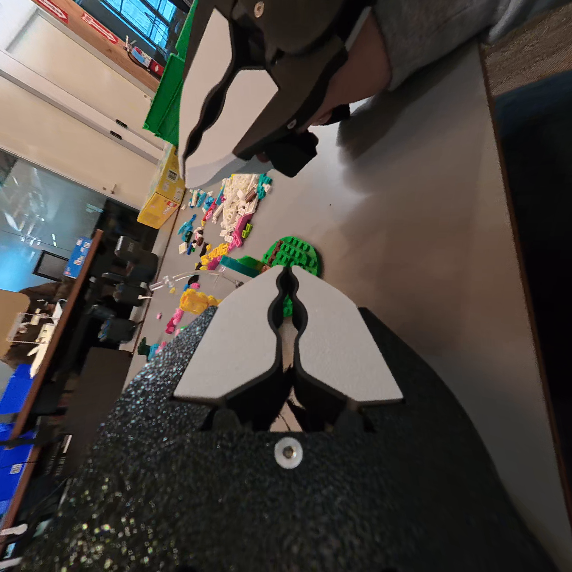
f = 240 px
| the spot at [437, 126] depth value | 139mm. |
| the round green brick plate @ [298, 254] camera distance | 186mm. |
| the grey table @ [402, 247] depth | 132mm. |
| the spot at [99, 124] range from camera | 3505mm. |
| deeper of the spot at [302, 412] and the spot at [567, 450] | The spot at [302, 412]. |
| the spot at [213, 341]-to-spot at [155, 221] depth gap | 614mm. |
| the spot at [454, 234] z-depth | 114mm. |
